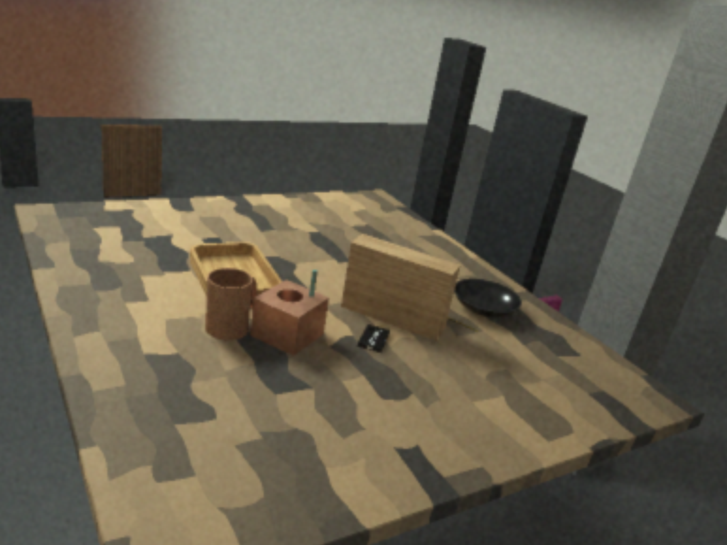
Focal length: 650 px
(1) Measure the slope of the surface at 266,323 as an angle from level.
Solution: 90°.
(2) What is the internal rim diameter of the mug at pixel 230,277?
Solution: 67 mm.
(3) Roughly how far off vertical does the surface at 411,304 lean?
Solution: 0°.
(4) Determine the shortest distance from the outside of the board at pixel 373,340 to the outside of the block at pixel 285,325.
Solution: 63 mm.
